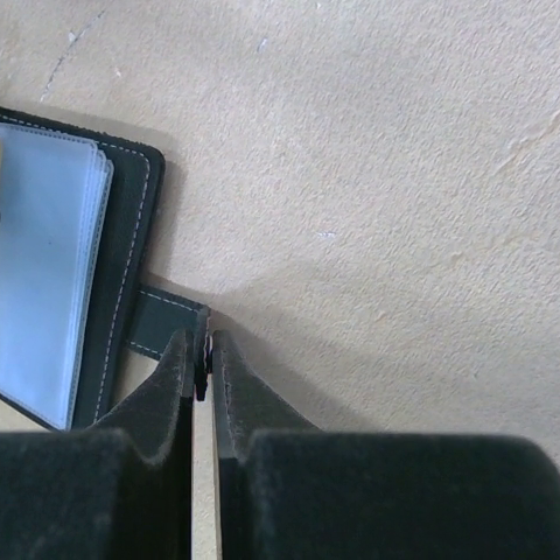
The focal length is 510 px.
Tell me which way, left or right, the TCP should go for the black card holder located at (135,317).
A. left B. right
A. left

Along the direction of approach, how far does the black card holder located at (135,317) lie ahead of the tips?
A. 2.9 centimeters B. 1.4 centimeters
B. 1.4 centimeters

